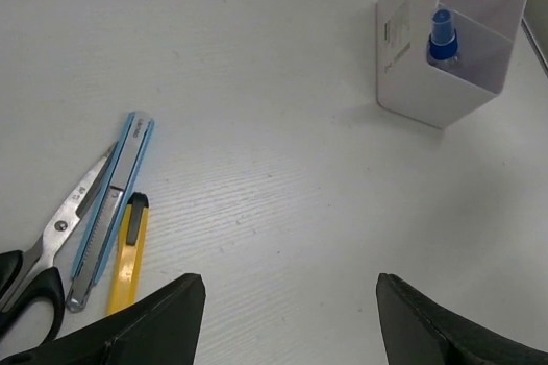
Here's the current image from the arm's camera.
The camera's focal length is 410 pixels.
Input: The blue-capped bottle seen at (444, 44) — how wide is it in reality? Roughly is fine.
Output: 23 mm
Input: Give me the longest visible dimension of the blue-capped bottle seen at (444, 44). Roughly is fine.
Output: 50 mm
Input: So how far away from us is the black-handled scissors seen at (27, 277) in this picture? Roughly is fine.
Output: 239 mm
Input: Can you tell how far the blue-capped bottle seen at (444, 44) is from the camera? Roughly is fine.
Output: 336 mm
